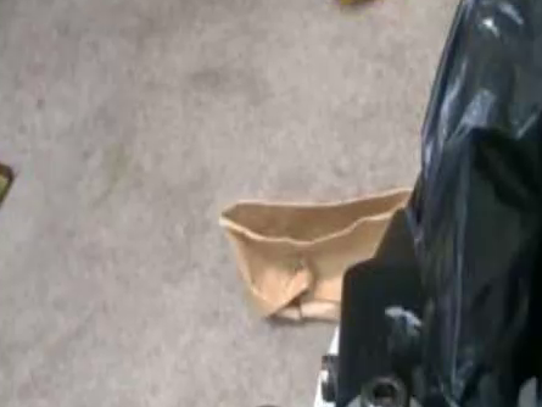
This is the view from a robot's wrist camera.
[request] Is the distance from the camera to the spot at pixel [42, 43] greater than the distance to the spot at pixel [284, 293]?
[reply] yes
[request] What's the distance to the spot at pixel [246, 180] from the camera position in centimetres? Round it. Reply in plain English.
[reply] Along the camera's viewing axis, the spot at pixel [246, 180] is 62 cm out.
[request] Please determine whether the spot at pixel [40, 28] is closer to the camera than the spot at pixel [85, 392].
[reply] no
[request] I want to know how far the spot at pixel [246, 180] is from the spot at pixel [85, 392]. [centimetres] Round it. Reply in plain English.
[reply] The vector from the spot at pixel [246, 180] to the spot at pixel [85, 392] has a length of 21 cm.
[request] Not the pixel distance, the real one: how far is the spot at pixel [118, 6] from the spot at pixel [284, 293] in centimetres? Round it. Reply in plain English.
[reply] The real-world distance between the spot at pixel [118, 6] and the spot at pixel [284, 293] is approximately 48 cm.
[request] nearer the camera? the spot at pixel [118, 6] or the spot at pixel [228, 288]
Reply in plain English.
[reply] Of the spot at pixel [118, 6] and the spot at pixel [228, 288], the one in front from the camera's view is the spot at pixel [228, 288].
